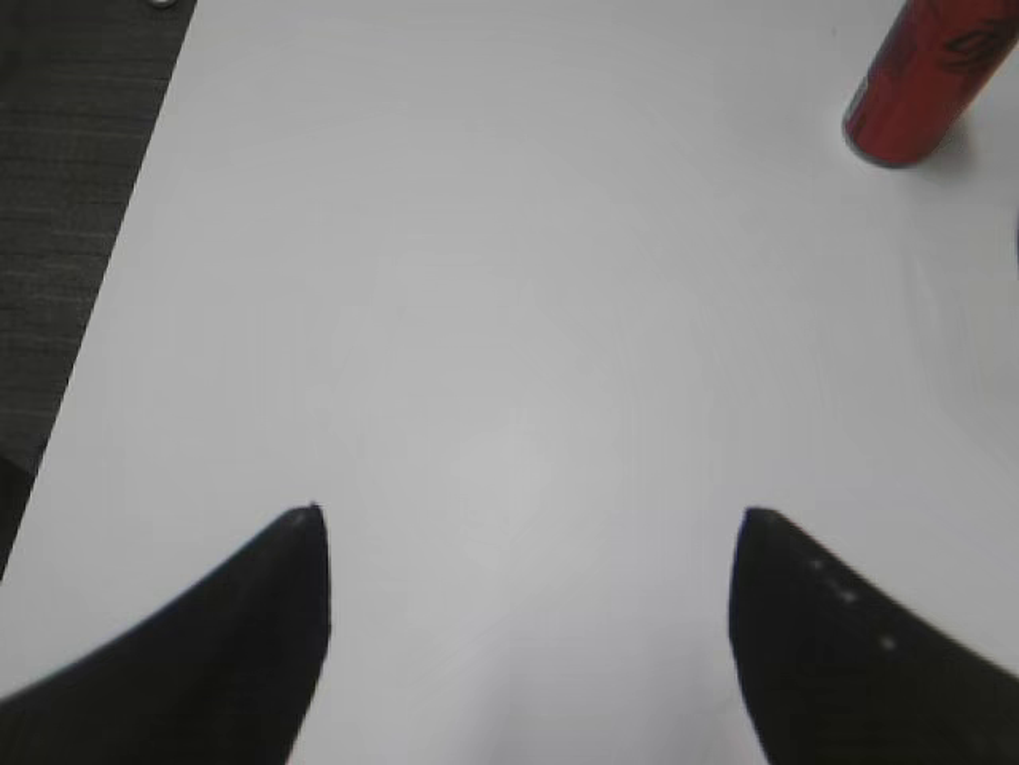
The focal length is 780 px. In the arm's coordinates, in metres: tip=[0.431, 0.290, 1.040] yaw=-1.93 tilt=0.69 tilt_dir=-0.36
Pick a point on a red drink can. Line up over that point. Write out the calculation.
Red drink can: pixel (943, 48)
Going straight down, the gripper lands at: (513, 610)
Error right in the picture ≈ 0.206 m
Error up in the picture ≈ 0.263 m
Picture right, in the arm's axes = (cos(yaw), sin(yaw)) = (cos(-1.93), sin(-1.93)) = (-0.352, -0.936)
Picture up, in the arm's axes = (-sin(yaw), cos(yaw)) = (0.936, -0.352)
Move = error right × picture right + error up × picture up = 0.206 × (-0.352, -0.936) + 0.263 × (0.936, -0.352) = (0.174, -0.285) m
New position = tip + move = (0.431, 0.290) + (0.174, -0.285) = (0.605, 0.005) m
Distance to move = √(0.174² + (-0.285)²) = 0.334 m
Lined up before moving (within 0.02 m)? 0.334 ≥ 0.02, so no
